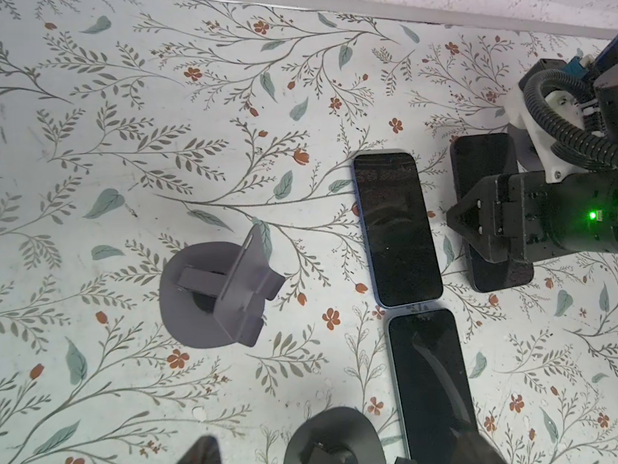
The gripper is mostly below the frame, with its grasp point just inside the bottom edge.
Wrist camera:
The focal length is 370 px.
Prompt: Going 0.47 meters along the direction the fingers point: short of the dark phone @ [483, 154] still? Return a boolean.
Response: false

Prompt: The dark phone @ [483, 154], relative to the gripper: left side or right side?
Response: right

